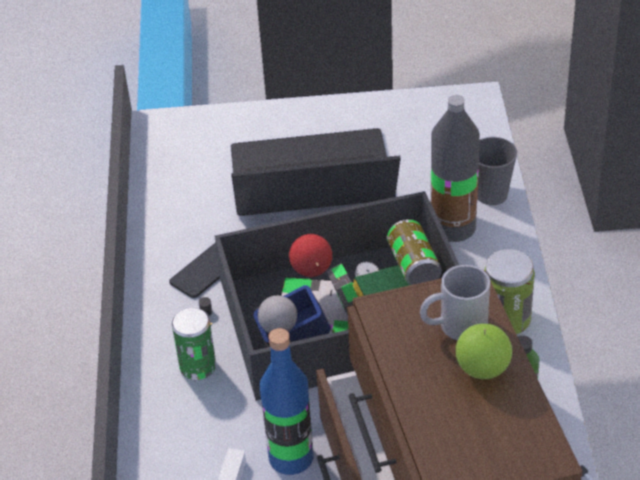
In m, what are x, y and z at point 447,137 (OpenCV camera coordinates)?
(0.228, -0.183, 2.584)

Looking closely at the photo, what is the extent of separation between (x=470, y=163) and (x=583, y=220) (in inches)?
54.46

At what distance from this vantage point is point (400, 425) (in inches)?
84.14

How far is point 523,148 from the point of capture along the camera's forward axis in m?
4.150

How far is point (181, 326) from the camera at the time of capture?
2.461m

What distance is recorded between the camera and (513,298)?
249.9cm

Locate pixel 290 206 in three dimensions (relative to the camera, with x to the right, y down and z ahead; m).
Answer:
(-0.057, -0.065, 2.812)

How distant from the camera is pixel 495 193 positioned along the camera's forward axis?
2.788 meters

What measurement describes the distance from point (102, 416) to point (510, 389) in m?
0.668

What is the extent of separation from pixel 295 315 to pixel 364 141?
0.604 m

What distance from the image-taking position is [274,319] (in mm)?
2444

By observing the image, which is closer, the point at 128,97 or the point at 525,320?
the point at 525,320

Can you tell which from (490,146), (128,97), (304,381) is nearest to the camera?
(304,381)

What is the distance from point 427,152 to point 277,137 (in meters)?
0.313

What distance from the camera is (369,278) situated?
8.493 feet

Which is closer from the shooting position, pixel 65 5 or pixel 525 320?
pixel 525 320

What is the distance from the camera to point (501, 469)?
2.034 meters
